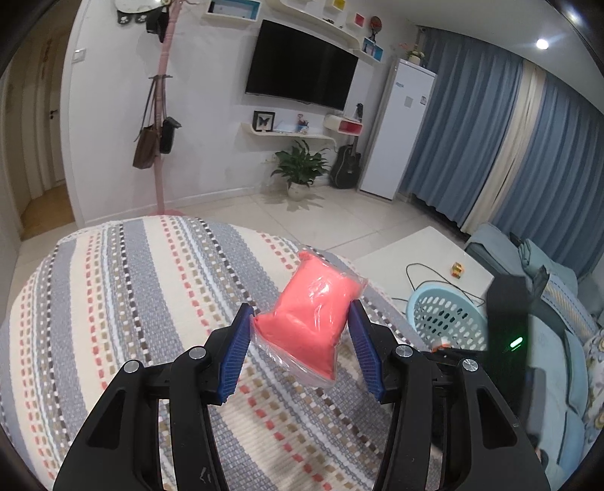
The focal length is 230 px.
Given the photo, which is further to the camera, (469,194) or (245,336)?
(469,194)

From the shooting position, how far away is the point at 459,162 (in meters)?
2.06

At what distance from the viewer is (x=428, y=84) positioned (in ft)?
5.77

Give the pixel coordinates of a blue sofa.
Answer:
(549, 360)

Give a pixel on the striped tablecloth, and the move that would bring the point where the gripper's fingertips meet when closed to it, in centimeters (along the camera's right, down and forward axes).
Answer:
[132,302], offset (-18.1, 2.1, 6.3)

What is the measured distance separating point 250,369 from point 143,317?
12.1 cm

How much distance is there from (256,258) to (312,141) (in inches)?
82.72

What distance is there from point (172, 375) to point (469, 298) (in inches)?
46.53

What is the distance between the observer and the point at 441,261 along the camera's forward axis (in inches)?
42.38

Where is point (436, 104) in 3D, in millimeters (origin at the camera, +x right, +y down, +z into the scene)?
(1590, -1729, 2014)

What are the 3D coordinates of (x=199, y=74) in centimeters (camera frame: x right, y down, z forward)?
(-69.4, -117.3, 111.0)

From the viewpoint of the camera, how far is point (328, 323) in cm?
10.5

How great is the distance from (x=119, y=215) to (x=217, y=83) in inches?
46.76

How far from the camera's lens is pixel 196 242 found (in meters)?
0.28

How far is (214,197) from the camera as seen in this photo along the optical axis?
5.916 feet

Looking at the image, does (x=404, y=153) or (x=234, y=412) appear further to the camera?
(x=404, y=153)

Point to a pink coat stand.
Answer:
(165, 58)

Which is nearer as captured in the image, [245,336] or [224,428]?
[245,336]

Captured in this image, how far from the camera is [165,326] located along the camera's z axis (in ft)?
0.62

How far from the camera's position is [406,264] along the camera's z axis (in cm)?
98.5

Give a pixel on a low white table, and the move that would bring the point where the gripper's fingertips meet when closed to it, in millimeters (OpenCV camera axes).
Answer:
(433, 257), offset (694, 4, 963)
